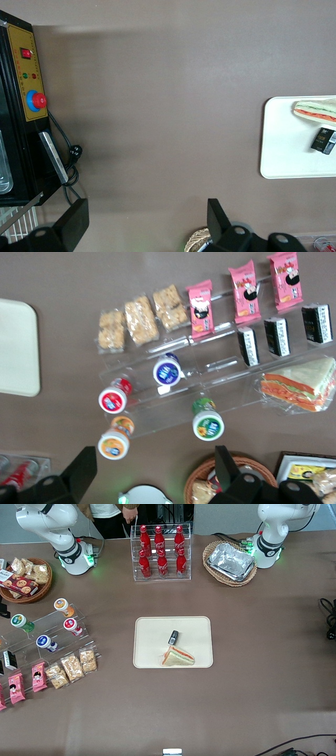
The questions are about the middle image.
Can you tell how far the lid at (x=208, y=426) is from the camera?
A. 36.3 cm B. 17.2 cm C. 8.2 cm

A

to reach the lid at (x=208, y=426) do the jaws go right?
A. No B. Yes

B

